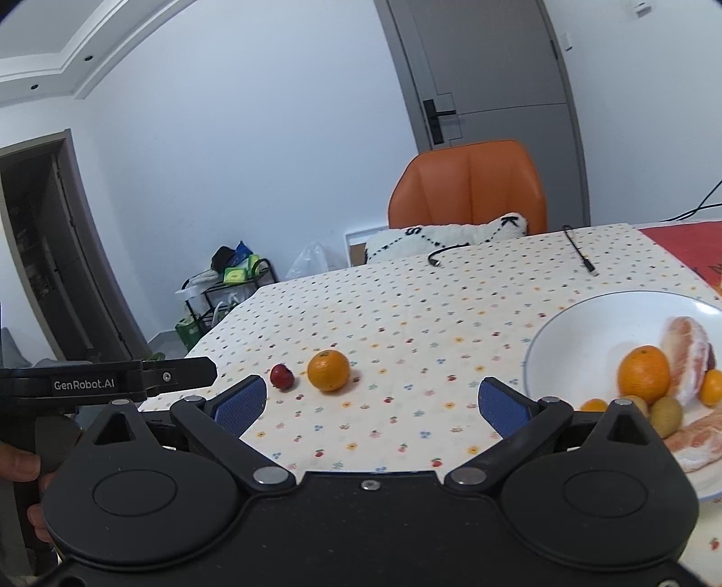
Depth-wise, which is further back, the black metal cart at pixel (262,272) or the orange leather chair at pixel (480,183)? As for the black metal cart at pixel (262,272) and the orange leather chair at pixel (480,183), the farther away is the black metal cart.
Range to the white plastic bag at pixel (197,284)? The white plastic bag at pixel (197,284) has a depth from the camera of 192.3 cm.
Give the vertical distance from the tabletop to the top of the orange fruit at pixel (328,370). Measured up from the tabletop, the highest point of the orange fruit at pixel (328,370) is at 3.2 cm.
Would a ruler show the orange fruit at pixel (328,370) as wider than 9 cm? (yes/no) No
